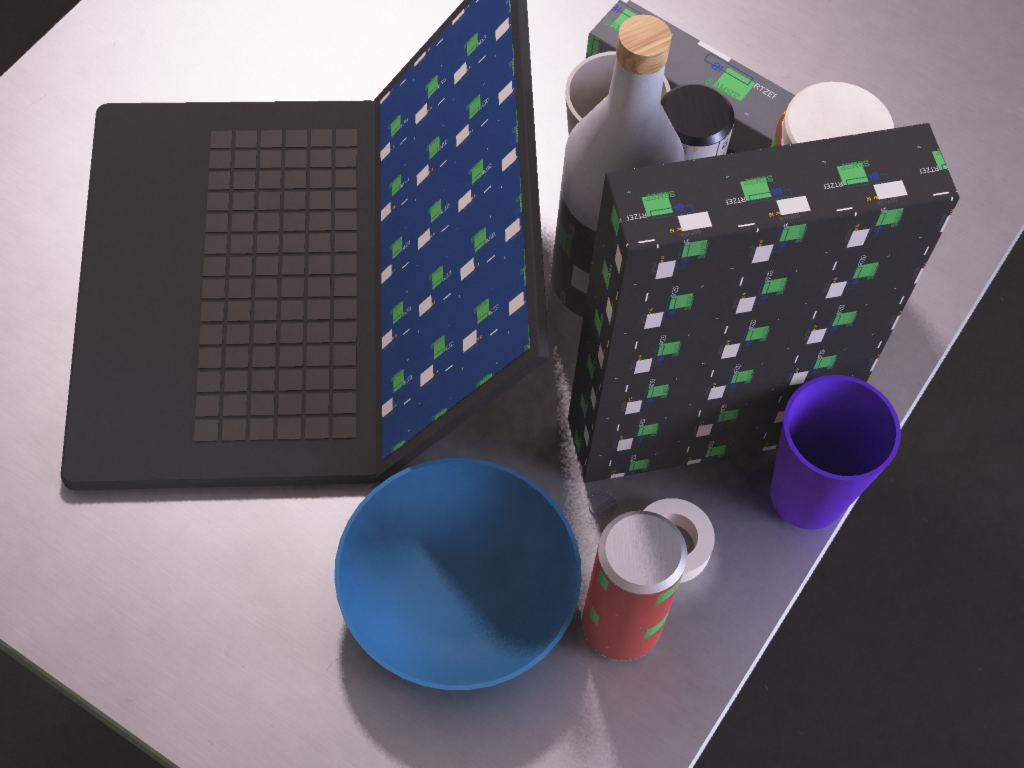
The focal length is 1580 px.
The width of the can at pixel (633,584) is 5.0 cm.
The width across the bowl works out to 15.9 cm.
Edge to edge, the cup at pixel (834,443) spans 7.2 cm.
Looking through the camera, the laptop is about 115.5 cm away.
